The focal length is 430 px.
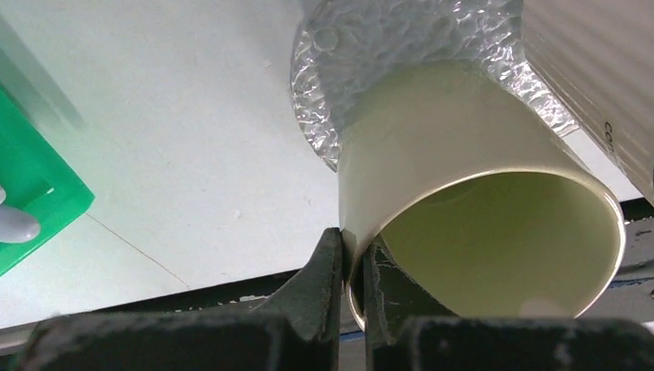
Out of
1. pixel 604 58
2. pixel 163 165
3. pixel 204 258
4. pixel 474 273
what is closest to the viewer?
pixel 604 58

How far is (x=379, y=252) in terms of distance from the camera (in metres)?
0.113

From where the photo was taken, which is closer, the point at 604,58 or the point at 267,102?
the point at 604,58

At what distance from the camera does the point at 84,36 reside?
0.565 ft

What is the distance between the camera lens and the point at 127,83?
0.606ft

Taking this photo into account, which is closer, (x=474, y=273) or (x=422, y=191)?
(x=422, y=191)

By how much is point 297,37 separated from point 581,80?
0.349 feet

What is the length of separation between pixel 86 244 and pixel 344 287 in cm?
20.2

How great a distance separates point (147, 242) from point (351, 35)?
159 millimetres

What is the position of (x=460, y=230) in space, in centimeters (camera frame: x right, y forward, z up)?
(5.6, 17.5, -1.9)

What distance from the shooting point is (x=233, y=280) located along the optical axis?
26.5 cm

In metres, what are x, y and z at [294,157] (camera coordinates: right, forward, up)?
(-0.015, 0.209, 0.014)

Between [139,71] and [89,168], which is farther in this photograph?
[89,168]

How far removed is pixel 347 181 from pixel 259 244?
11.3 centimetres

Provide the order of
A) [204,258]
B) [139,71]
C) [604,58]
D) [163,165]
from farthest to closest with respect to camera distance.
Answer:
[204,258]
[163,165]
[139,71]
[604,58]

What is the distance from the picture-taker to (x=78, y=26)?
0.558 feet

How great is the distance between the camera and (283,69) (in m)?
0.181

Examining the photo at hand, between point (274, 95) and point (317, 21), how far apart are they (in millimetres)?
38

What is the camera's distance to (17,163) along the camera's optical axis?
0.165 m

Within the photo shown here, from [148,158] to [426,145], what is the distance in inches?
5.59

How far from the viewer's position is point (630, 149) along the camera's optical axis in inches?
4.00

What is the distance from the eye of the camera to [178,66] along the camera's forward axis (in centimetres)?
18.0

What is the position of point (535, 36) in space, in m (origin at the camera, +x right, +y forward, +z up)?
(0.078, 0.153, 0.056)
